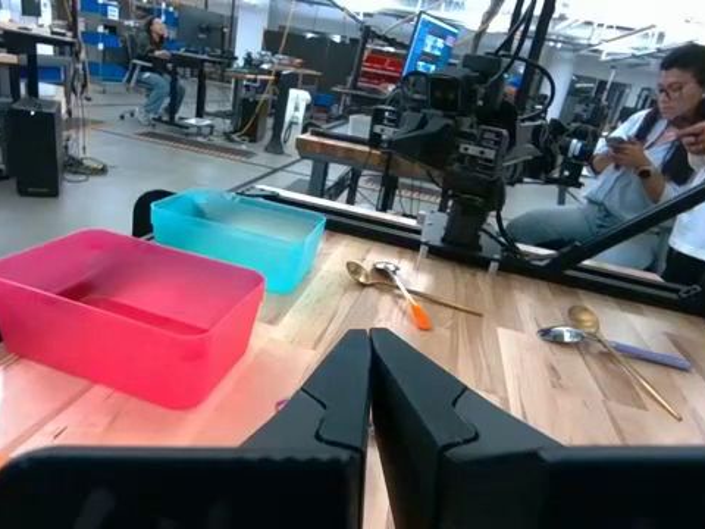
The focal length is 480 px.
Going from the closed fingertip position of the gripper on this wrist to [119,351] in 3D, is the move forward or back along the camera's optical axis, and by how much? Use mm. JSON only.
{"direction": "forward", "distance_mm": 210}

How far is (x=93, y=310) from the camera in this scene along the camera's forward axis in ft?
1.011

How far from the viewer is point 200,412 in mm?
334

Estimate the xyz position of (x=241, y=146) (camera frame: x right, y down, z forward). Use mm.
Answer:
(-1252, -1326, 5302)

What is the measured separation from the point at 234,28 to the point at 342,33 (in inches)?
42.79

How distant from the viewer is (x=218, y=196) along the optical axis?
637 mm

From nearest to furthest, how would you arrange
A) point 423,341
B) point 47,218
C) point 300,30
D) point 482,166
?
point 423,341
point 482,166
point 47,218
point 300,30

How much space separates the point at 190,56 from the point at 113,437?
16.380 feet

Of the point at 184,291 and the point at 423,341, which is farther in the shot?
the point at 423,341

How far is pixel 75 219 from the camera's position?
2.793 m

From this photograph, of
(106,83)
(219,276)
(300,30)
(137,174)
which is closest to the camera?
(219,276)

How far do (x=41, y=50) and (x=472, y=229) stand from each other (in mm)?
4336

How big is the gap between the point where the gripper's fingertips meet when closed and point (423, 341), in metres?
0.394

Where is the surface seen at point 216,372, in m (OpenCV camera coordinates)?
(-0.103, 0.081, 0.353)

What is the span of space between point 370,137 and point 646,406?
43.9 centimetres

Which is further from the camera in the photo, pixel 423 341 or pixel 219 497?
pixel 423 341

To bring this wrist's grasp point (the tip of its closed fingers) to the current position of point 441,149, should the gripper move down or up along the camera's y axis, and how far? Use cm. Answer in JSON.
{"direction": "up", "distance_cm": 15.4}

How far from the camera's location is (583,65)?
3.295 m

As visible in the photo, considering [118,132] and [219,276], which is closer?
[219,276]

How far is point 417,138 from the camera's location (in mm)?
544

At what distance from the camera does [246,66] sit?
4.531m

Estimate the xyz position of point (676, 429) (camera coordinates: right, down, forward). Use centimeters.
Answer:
(28.8, 14.8, 43.4)

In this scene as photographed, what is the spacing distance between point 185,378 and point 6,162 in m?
3.721

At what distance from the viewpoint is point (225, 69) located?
4540 mm

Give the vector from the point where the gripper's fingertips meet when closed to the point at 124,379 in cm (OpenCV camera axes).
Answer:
(-16.7, 6.2, 21.9)

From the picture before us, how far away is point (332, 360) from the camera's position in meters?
0.086

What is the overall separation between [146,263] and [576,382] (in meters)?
0.429
